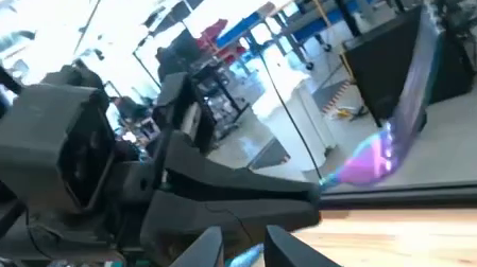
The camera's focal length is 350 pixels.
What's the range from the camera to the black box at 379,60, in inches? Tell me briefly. Around 83 in.
